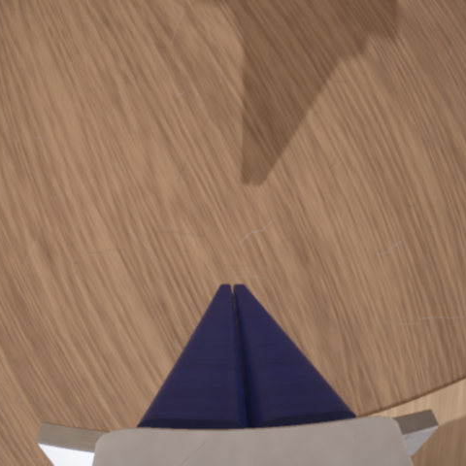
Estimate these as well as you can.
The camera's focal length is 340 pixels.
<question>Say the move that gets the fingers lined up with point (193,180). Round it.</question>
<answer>1 inch left, 1 inch up.</answer>
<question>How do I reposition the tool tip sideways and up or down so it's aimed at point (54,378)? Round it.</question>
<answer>3 inches left, 3 inches down.</answer>
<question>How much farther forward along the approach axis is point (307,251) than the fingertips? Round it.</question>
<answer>1 inch.</answer>
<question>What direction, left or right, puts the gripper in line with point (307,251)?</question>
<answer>Right.</answer>
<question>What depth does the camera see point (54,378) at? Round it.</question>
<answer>6 inches.</answer>
